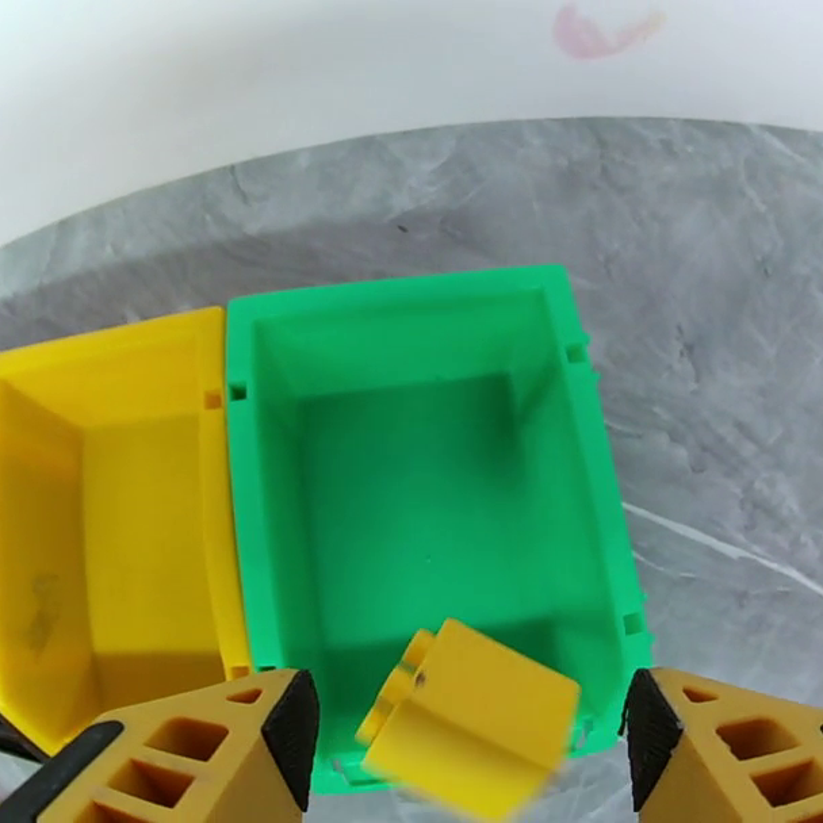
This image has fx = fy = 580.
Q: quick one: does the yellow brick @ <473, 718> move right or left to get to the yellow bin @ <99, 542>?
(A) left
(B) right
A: (A) left
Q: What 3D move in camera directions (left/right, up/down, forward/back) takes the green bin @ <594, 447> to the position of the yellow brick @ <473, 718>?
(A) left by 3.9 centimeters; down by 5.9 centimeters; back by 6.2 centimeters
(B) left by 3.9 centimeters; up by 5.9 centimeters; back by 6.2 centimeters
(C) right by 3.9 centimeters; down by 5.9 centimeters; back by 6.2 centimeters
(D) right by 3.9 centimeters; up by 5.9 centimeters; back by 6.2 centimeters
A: (A) left by 3.9 centimeters; down by 5.9 centimeters; back by 6.2 centimeters
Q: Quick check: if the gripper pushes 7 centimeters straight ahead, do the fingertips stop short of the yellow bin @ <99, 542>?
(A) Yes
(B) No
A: (A) Yes
